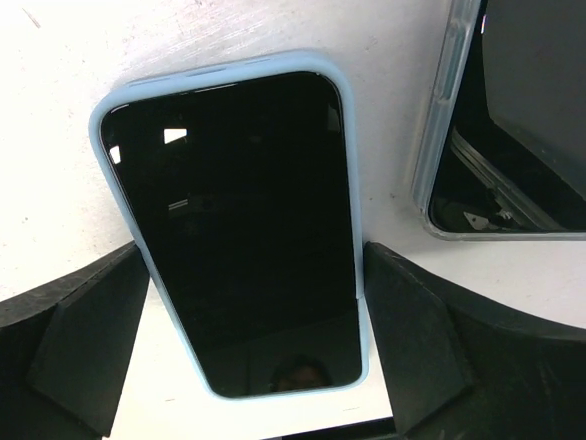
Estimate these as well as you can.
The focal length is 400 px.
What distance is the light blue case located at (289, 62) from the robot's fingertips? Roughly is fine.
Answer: 7 centimeters.
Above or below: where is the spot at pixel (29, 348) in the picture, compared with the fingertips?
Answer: Below.
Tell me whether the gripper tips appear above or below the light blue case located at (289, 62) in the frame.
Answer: Below.
